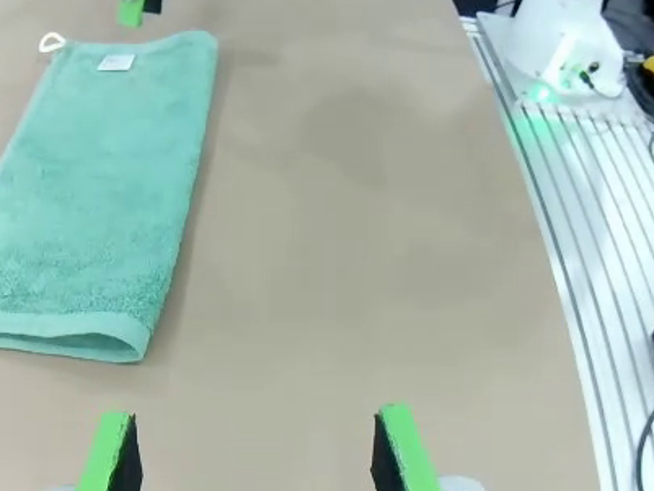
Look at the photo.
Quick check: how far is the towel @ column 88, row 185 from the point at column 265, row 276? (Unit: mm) ~166 millimeters
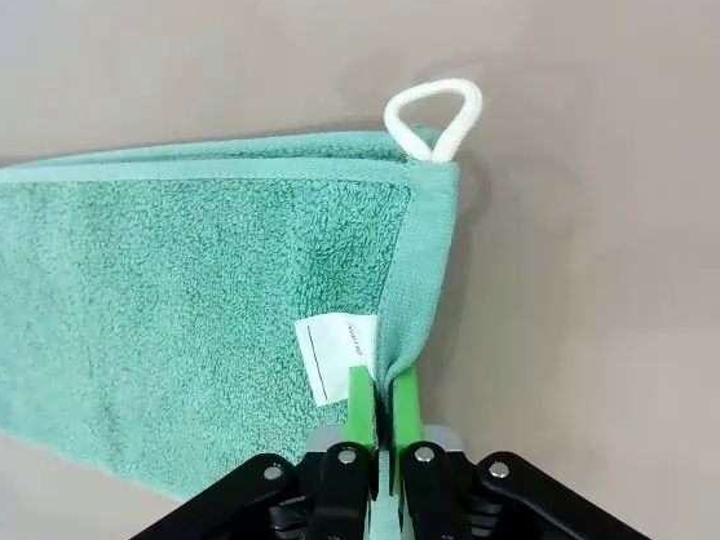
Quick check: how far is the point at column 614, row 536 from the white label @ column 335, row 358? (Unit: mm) ~96 millimeters
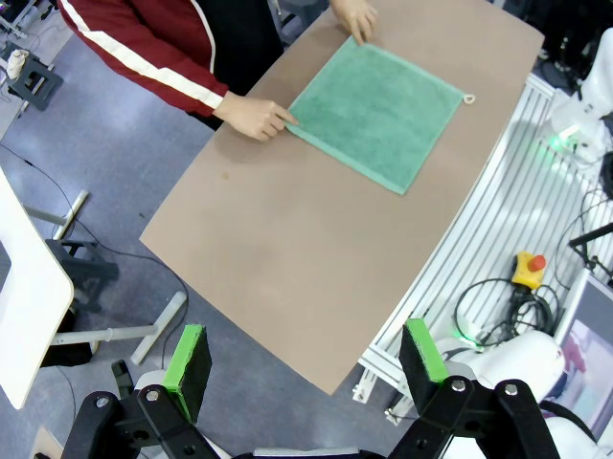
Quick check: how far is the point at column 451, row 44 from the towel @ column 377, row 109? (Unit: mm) ~321 millimeters
